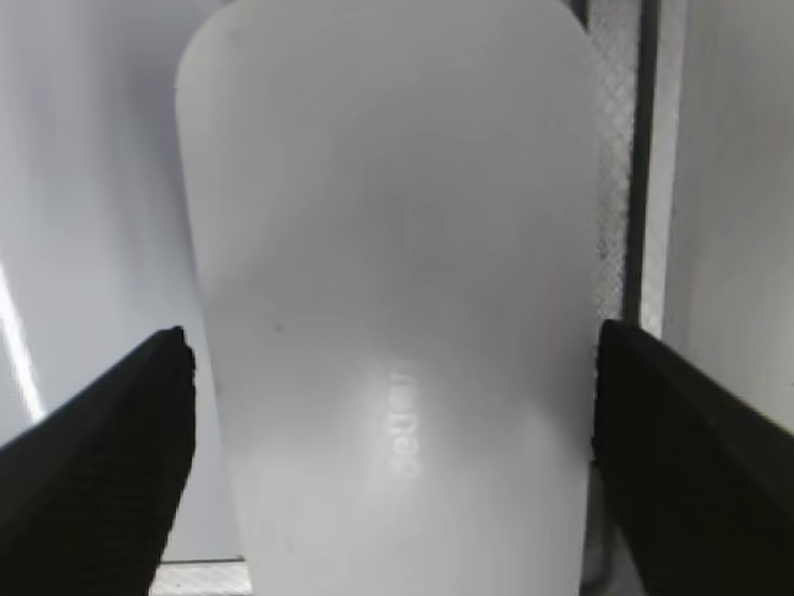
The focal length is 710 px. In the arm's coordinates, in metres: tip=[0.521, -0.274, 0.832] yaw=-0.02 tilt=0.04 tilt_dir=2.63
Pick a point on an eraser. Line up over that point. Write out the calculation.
Eraser: at (396, 250)
Where the gripper would land: (392, 372)
Offset right in the picture ≈ 0.001 m
Offset up in the picture ≈ 0.023 m
Picture right, in the arm's axes = (cos(yaw), sin(yaw)) = (cos(-0.02), sin(-0.02)) = (1.000, -0.020)
Picture up, in the arm's axes = (-sin(yaw), cos(yaw)) = (0.020, 1.000)
Move = offset right · picture right + offset up · picture up = 0.001 · (1.000, -0.020) + 0.023 · (0.020, 1.000) = (0.001, 0.023) m
Target = tip + move = (0.521, -0.274) + (0.001, 0.023) = (0.522, -0.251) m
Length of the move = √(0.001² + 0.023²) = 0.023 m
Already lined up (within 0.02 m)? 0.023 ≥ 0.02, so no
